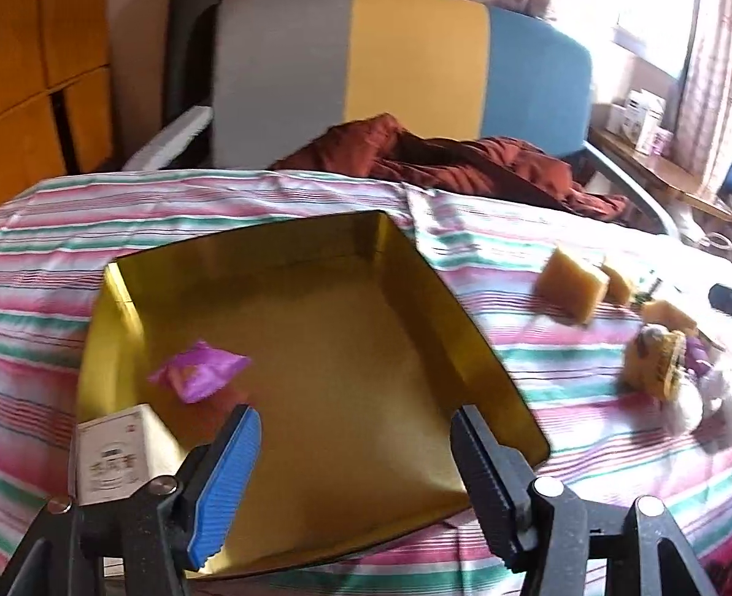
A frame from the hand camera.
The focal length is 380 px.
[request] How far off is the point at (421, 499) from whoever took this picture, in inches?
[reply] Its depth is about 8.6 inches.
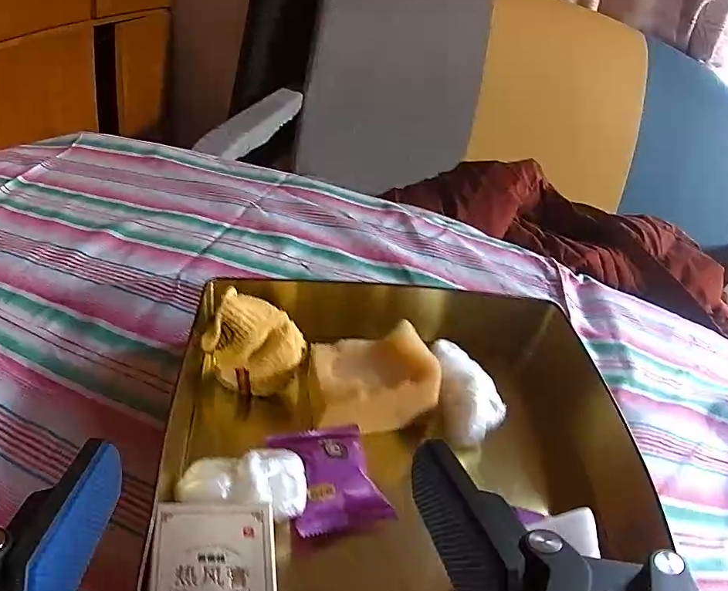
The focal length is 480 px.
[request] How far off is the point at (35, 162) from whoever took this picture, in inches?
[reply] Its depth is about 21.3 inches.
